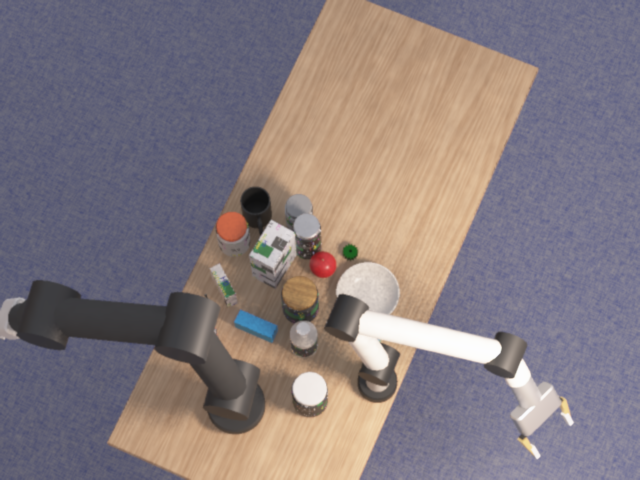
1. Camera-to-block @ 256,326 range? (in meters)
3.54 m
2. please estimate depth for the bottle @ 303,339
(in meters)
3.45 m
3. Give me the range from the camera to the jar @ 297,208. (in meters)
3.57 m
